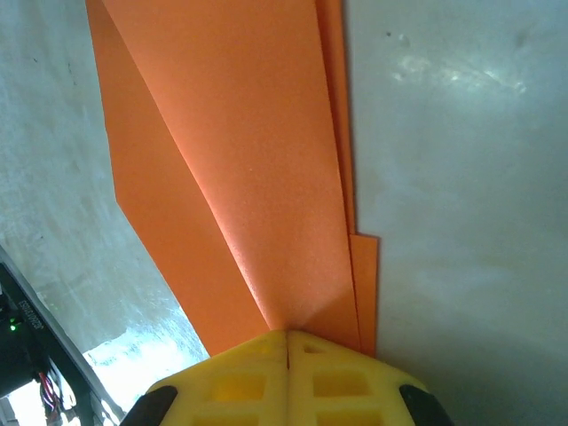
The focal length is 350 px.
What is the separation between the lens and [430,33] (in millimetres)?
53

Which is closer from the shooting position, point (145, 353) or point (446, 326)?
point (446, 326)

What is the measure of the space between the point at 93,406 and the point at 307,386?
10.83 inches

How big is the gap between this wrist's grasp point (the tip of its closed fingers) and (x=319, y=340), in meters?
0.014

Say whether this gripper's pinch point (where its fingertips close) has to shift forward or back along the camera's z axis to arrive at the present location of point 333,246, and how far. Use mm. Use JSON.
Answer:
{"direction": "back", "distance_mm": 19}

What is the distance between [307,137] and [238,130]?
0.064 feet

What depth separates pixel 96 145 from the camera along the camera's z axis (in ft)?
0.457

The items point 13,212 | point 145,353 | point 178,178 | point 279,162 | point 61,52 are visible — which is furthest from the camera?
point 13,212

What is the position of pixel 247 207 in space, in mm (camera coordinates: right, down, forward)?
(-9, -2, 87)

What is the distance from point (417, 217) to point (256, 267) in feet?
0.146

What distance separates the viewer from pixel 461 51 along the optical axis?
0.051 meters

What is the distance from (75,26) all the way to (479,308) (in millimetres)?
151

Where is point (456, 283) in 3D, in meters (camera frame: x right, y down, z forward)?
(0.031, 0.012, 0.061)

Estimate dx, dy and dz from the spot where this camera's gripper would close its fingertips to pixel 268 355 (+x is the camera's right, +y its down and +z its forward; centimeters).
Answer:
(-0.4, -0.5, -1.7)

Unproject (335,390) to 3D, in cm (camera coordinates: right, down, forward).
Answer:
(1.1, 3.6, 7.2)

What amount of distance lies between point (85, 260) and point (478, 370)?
0.189 meters

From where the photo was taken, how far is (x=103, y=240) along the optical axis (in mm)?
162

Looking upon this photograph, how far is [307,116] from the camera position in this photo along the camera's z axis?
0.069 meters

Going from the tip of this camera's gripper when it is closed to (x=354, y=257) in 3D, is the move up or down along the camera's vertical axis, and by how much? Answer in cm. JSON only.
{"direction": "up", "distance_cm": 2.7}

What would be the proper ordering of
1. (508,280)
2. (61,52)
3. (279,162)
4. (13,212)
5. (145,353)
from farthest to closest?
(13,212), (145,353), (61,52), (279,162), (508,280)

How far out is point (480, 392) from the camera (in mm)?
64

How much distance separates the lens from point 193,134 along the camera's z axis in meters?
0.094

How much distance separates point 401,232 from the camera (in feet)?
0.215

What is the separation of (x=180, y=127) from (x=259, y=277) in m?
0.047

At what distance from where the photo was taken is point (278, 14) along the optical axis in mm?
66

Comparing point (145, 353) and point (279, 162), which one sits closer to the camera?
point (279, 162)

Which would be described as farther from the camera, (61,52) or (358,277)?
(61,52)
